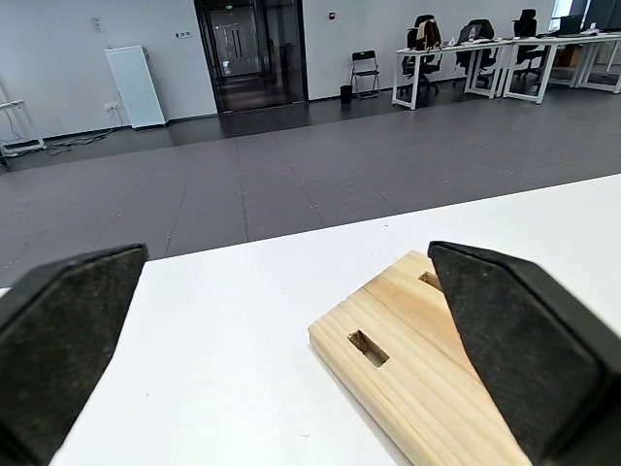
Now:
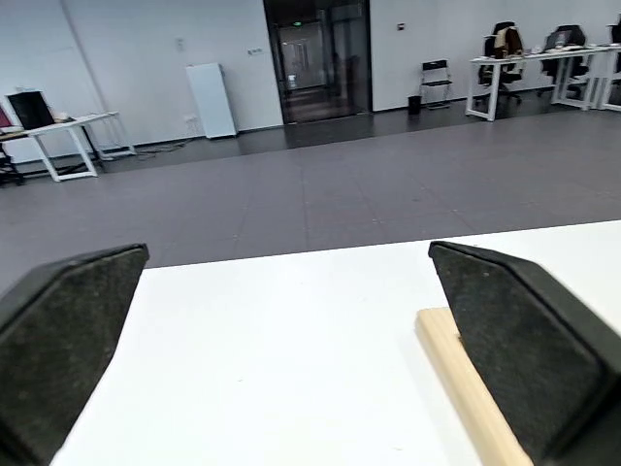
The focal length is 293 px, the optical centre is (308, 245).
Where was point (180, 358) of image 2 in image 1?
hidden
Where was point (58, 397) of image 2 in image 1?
on the gripper
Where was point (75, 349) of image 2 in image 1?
on the gripper
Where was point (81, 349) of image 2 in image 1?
on the gripper
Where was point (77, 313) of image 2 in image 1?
on the gripper
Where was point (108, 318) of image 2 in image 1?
on the gripper
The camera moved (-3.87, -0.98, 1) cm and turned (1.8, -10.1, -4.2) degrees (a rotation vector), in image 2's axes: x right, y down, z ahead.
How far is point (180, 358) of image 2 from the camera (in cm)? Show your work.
In image 1: hidden, so can't triangulate
Depth: about 30.9 cm
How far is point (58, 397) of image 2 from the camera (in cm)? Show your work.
In image 1: it moves with the camera, so can't triangulate
Depth: about 6.0 cm
